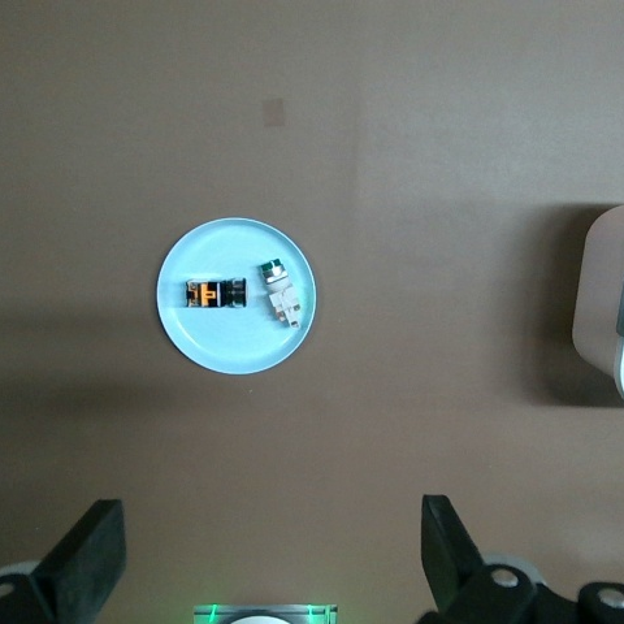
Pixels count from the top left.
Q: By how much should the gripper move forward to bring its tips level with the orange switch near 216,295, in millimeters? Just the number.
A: 429
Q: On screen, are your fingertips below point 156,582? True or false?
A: False.
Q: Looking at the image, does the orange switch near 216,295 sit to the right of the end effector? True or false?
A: False.
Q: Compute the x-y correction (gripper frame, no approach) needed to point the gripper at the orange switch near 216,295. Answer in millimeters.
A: left by 98; up by 51
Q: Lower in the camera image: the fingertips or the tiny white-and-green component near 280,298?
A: The fingertips.
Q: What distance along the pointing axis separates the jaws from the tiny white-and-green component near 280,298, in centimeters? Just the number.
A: 41.6
